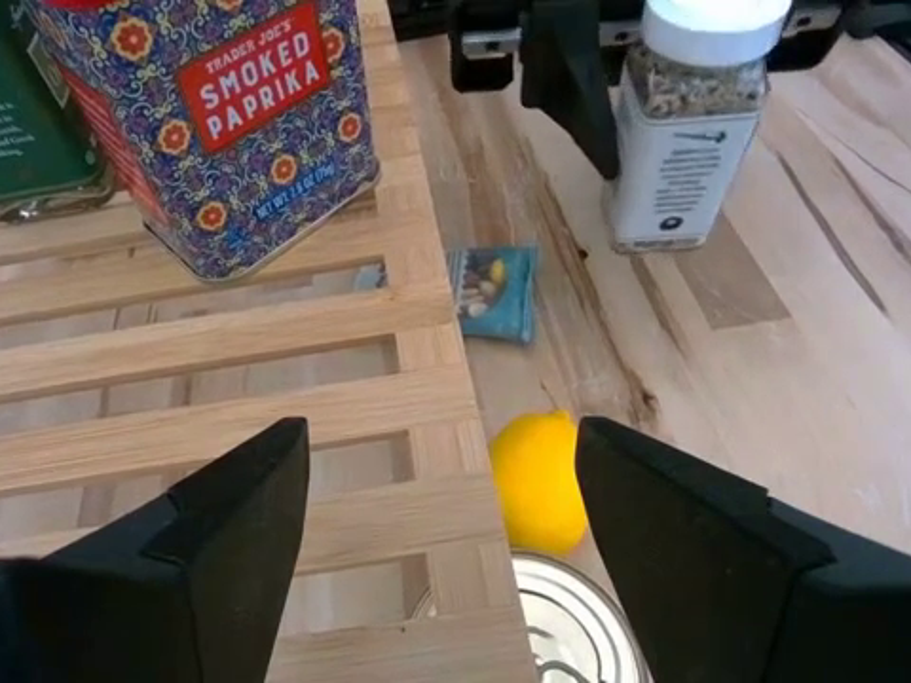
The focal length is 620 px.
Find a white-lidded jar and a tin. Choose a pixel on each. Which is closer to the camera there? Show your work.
White-lidded jar: at (695, 78), depth ≈ 21.6 cm
Tin: at (217, 84), depth ≈ 13.4 cm
Depths: 13.4 < 21.6
Closer: tin
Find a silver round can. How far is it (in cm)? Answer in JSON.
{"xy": [581, 638], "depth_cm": 22.4}
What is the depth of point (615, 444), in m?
0.092
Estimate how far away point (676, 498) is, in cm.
7.4
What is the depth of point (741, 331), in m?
0.339
